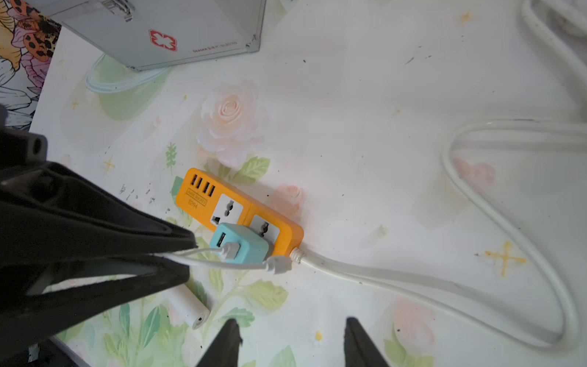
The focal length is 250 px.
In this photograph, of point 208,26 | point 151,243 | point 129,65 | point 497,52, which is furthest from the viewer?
point 129,65

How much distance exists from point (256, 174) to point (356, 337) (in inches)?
9.60

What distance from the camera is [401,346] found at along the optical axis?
8.70 inches

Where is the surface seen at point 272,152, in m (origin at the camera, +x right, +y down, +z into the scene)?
(-0.026, -0.035, 0.305)

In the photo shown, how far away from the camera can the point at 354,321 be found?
3.66 inches

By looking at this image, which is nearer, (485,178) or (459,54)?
(485,178)

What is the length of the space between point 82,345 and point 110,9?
444 millimetres

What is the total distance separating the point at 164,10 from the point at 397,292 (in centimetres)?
38.7

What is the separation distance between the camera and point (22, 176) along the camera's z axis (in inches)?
3.69

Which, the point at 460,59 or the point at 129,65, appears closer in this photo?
the point at 460,59

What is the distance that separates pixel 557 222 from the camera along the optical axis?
198mm

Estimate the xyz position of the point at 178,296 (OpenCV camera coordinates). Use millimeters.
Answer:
(-142, 129, 299)

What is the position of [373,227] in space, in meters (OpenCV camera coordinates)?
(0.080, 0.041, 0.248)

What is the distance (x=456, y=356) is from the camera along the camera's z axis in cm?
20.6

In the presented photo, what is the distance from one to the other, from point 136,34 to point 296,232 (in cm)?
33.9

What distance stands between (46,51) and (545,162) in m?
0.904

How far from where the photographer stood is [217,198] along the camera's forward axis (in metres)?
0.285

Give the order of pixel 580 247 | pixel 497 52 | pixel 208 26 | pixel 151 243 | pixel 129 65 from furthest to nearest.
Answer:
pixel 129 65, pixel 208 26, pixel 497 52, pixel 580 247, pixel 151 243

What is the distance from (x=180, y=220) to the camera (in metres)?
0.341

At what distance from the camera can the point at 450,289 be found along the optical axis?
0.216 meters

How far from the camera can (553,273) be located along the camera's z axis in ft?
0.629

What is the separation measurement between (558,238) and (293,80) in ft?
0.949

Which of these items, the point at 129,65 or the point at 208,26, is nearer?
the point at 208,26
